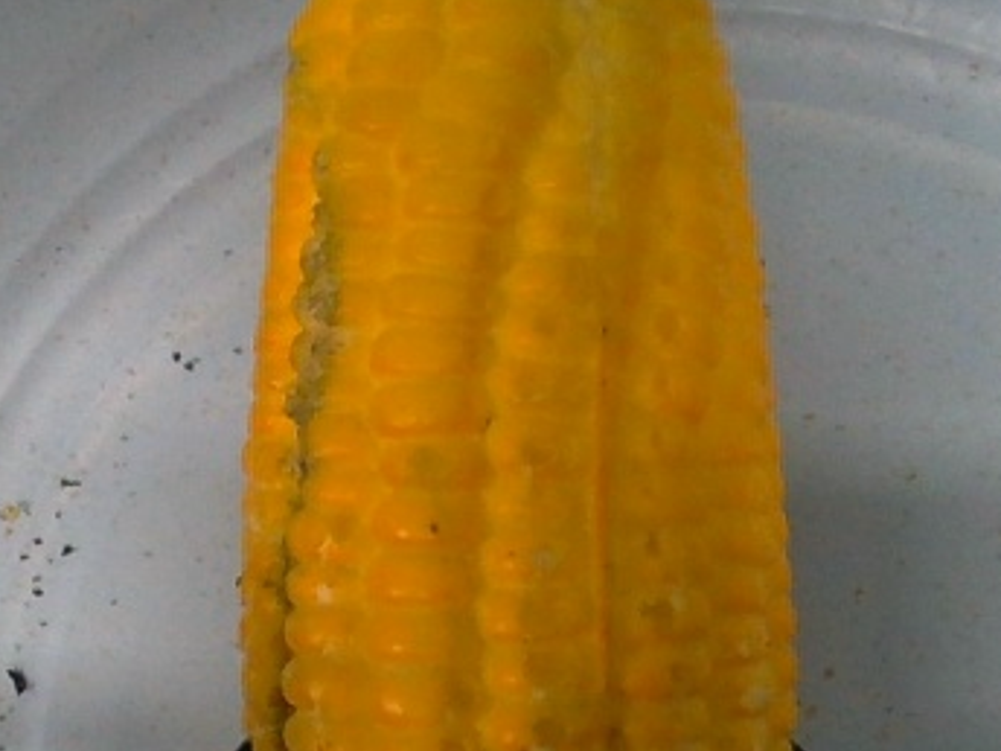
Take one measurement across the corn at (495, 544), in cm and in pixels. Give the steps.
True size ≈ 4.0 cm
Opposite edges: (245, 544), (784, 544)
Apparent size = 784 - 245 = 539 px
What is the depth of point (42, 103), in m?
0.112
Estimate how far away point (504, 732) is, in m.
0.078
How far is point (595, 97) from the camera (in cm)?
8.3
